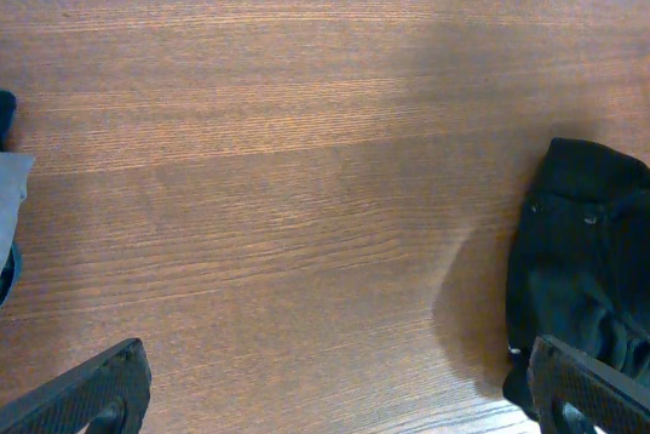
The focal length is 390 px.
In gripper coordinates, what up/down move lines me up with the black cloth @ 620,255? Down: 93 millimeters.
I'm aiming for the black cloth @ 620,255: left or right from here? Right.
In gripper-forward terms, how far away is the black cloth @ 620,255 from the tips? 201 millimeters.
